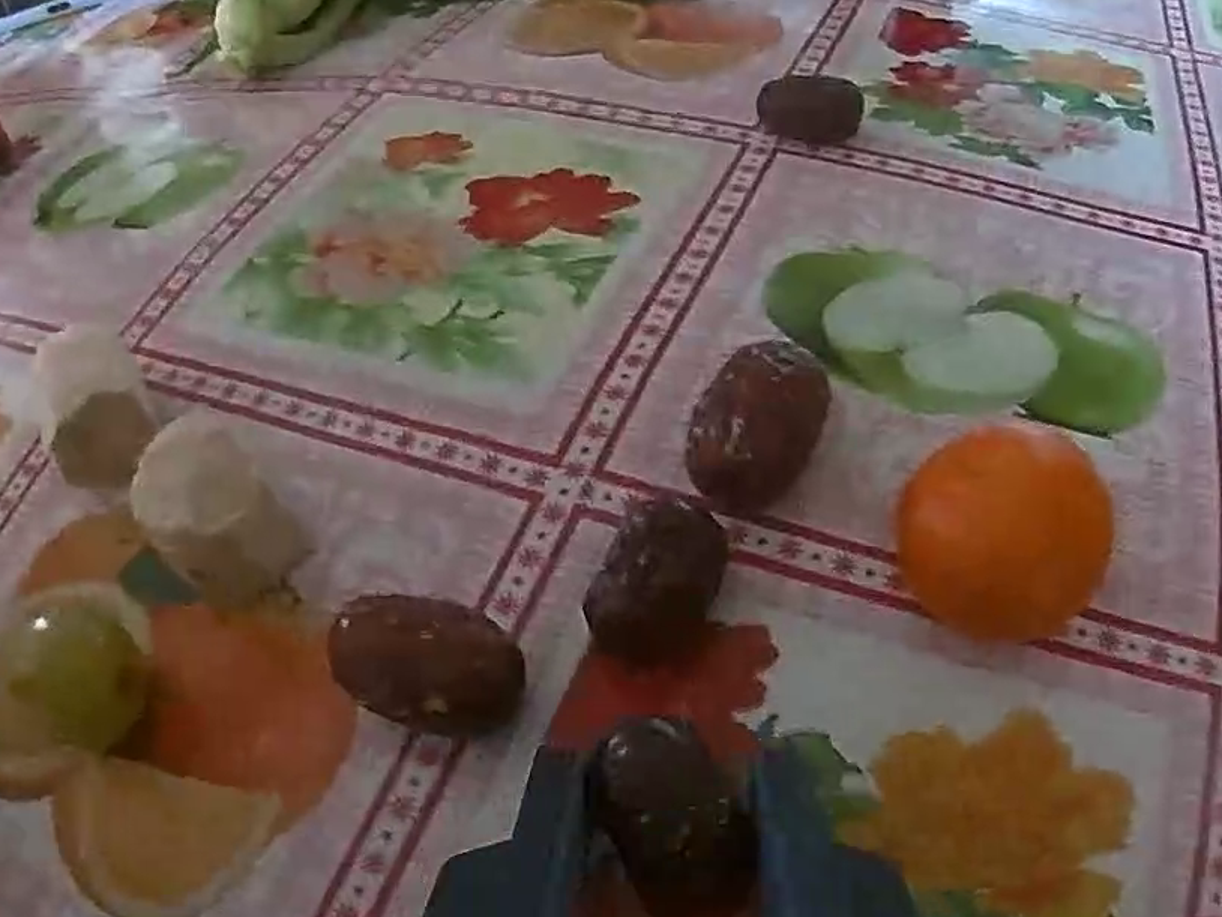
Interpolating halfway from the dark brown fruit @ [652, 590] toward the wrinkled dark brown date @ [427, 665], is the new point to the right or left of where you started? left
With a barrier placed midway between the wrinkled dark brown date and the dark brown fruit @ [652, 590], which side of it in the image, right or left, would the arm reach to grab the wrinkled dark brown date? left
